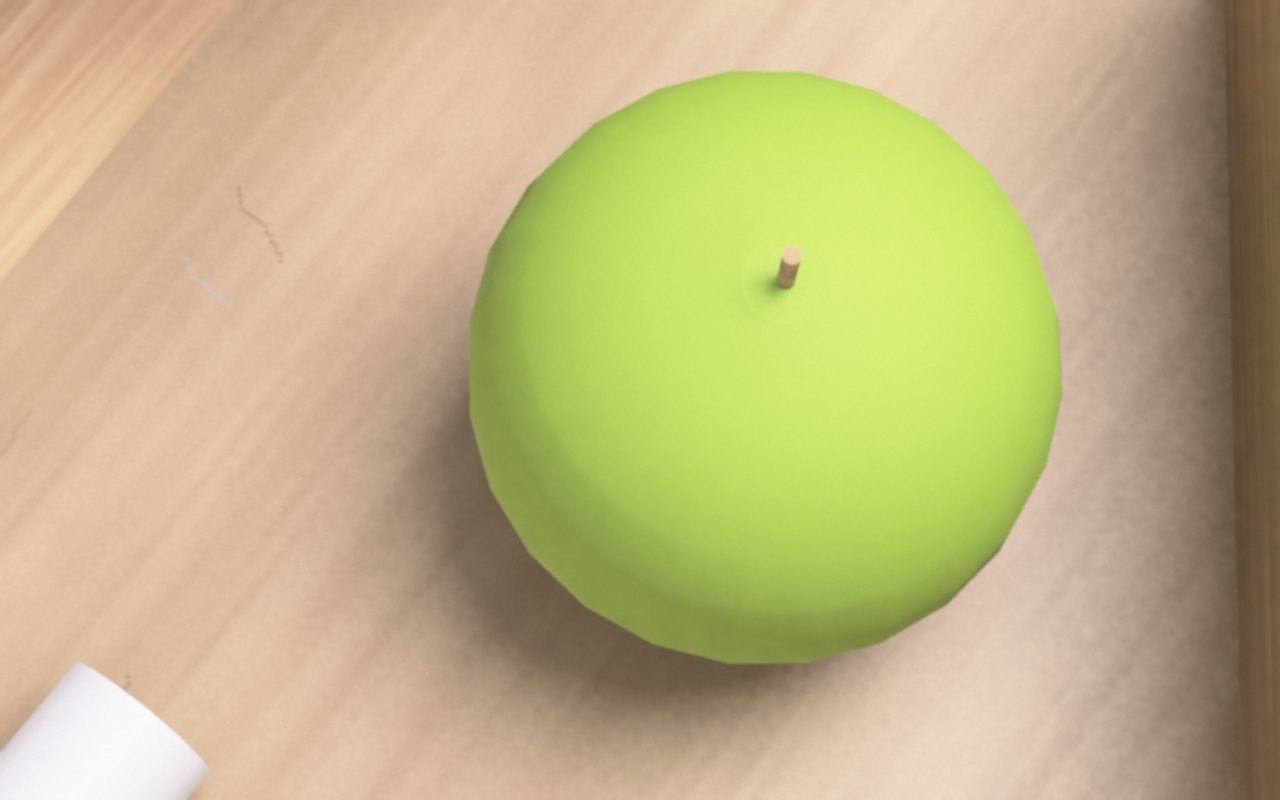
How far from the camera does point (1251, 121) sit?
552mm

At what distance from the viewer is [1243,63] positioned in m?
0.56

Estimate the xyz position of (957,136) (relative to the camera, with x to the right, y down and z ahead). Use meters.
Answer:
(0.049, -0.041, 0.569)

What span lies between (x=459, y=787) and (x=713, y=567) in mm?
71

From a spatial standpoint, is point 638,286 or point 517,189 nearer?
point 638,286

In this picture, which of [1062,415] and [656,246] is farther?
[1062,415]

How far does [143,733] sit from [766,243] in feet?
0.37

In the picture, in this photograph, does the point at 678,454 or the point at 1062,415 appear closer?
the point at 678,454

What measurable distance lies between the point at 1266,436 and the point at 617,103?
4.44 inches

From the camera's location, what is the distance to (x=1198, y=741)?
1.781 feet

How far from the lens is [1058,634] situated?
547mm

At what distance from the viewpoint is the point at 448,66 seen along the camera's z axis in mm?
568

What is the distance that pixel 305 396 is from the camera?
55.2 centimetres

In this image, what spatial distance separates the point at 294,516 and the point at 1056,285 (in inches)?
4.77

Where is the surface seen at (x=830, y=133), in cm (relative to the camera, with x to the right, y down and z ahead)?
(2.5, -3.6, 49.2)

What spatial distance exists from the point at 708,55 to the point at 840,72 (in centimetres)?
2.1

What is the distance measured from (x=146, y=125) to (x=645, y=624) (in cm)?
12.2

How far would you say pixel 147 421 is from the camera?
550mm

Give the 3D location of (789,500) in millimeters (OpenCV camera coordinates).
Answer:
(19, 13, 480)

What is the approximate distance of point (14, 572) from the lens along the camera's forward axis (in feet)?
1.78

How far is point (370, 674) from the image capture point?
1.773 ft
